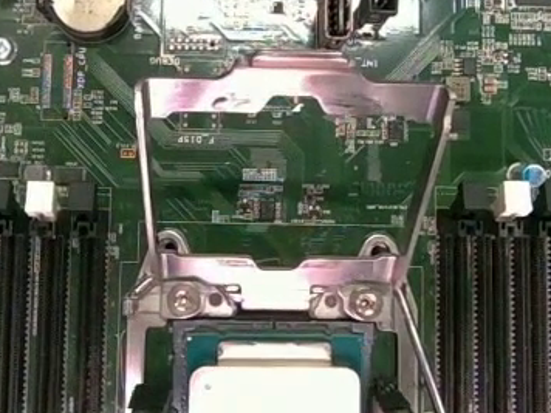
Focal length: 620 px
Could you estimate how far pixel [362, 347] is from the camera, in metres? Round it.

0.16 metres

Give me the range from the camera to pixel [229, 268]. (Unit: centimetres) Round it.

16 centimetres

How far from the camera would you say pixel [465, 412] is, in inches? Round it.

7 inches

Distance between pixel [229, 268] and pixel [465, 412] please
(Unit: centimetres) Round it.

7 centimetres

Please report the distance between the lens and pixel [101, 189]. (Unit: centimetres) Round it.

16 centimetres

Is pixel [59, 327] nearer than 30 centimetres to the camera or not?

Yes

